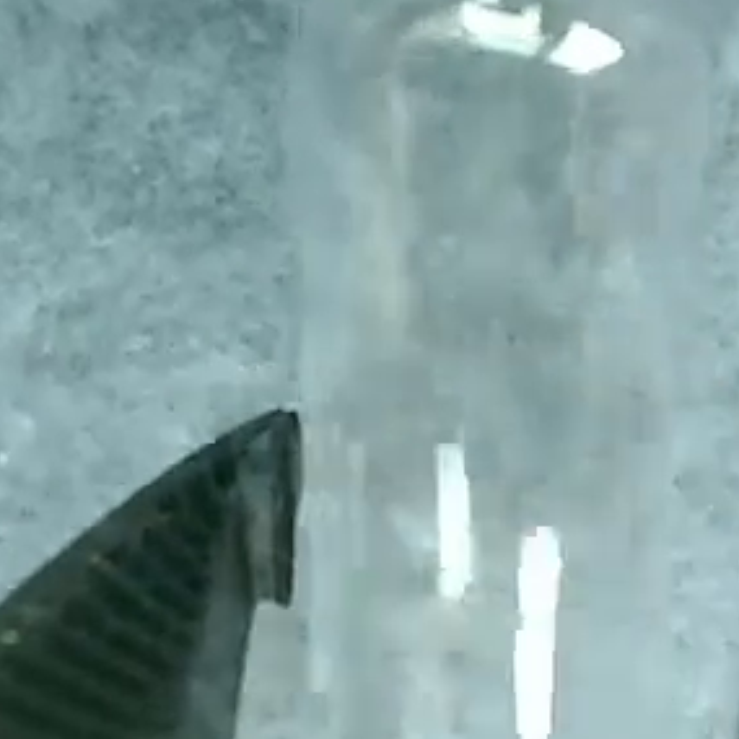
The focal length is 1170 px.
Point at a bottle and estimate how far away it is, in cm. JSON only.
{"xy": [499, 68], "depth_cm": 13.0}
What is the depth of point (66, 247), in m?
0.147
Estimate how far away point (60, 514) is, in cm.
16.0
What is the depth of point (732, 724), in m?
0.173
